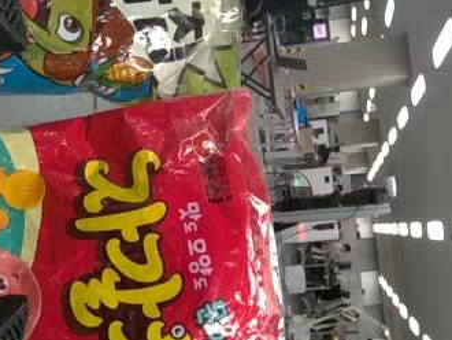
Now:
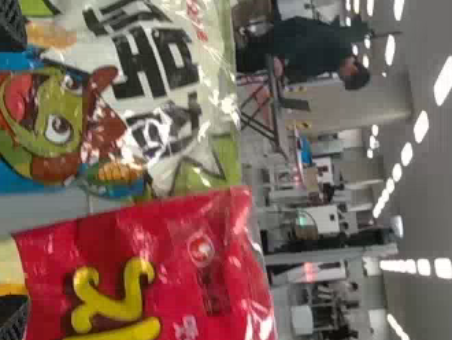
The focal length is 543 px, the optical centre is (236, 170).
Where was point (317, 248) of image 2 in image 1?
[311, 207]
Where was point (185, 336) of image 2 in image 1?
[189, 219]
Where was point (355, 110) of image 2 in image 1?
[352, 72]
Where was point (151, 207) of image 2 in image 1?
[157, 105]
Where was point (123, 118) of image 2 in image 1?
[131, 21]
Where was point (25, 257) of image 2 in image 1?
[39, 147]
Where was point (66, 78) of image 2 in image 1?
out of view
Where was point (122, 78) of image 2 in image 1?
out of view
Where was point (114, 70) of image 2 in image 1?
out of view
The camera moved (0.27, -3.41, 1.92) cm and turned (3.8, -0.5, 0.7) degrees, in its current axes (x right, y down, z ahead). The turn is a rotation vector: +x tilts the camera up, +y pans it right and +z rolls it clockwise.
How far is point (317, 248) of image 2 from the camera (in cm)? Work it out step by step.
Same point in image 1: (311, 207)
Lens distortion: small
Without the rotation = (311, 207) rotated by (-3.8, 0.5, -0.7) degrees = (317, 243)
Disparity in y = 243 − 248 = -5 px, too small to triangulate
Estimated depth ≈ 440.1 cm
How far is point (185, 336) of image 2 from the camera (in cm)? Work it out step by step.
Same point in image 1: (189, 219)
Lens distortion: small
Without the rotation = (189, 219) rotated by (-3.8, 0.5, -0.7) degrees = (194, 256)
Disparity in y = 256 − 336 = -80 px
Pixels from centre = 256 − 170 = 86 px
Depth = (focal length × move down − pixels from centre × move ahead) ÷ disparity = (543 × (-3.41) − 86 × 1.92) ÷ (-80) = (-1851.63 − 165.12) ÷ (-80) = -2016.75 ÷ (-80) = 25.2 cm
